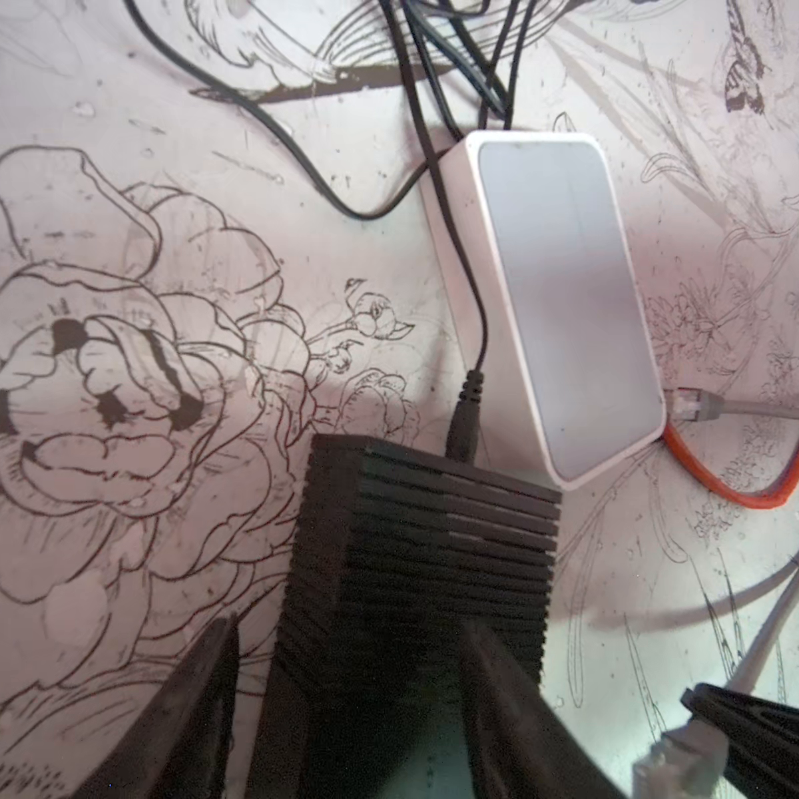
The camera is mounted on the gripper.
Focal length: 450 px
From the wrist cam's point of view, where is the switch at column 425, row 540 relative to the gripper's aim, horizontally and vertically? 0.7 inches to the right and 0.6 inches up.
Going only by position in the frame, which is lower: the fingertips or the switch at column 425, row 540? The fingertips.
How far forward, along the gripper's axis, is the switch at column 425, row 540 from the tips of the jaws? About 0.6 inches.
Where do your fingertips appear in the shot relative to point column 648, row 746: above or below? Above.
